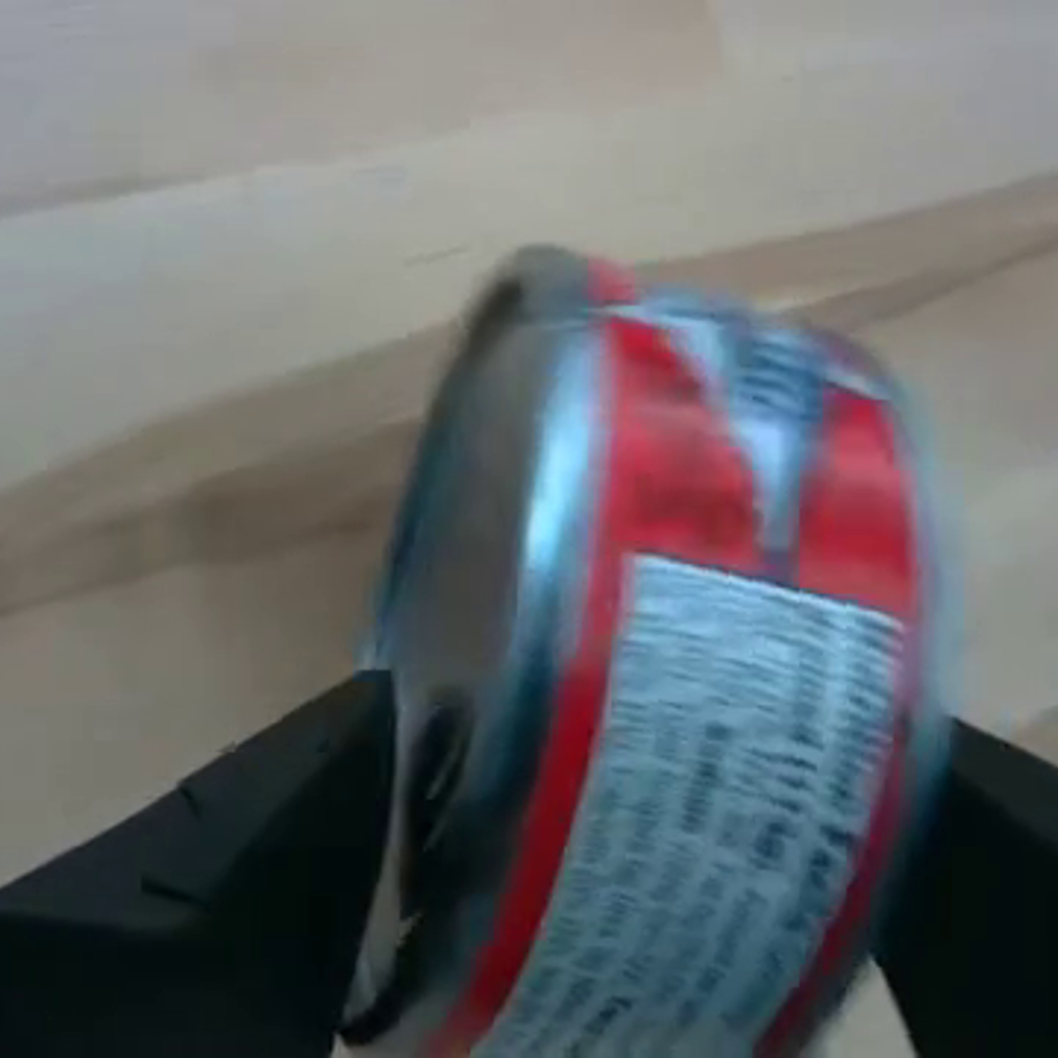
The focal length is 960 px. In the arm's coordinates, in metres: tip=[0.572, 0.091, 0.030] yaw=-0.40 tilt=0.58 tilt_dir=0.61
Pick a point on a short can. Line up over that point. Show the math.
Short can: pixel (709, 677)
Going straight down, the gripper lands at: (503, 694)
Gap right in the image ~ -0.011 m, after correcting for the viewing angle (in raw pixels, the point is right of the landing spot)
Gap up in the image ~ 0.003 m
Image right, in the arm's axes = (cos(yaw), sin(yaw)) = (cos(-0.40), sin(-0.40)) = (0.921, -0.389)
Image up, in the arm's axes = (-sin(yaw), cos(yaw)) = (0.389, 0.921)
Move = gap right * image right + gap up * image up = -0.011 * (0.921, -0.389) + 0.003 * (0.389, 0.921) = (-0.009, 0.007) m
Goal = tip + move = (0.572, 0.091) + (-0.009, 0.007) = (0.563, 0.098) m
Distance to move = sqrt((-0.009)**2 + 0.007**2) = 0.011 m
Lined up already (within 0.02 m)? 0.011 < 0.02, so yes
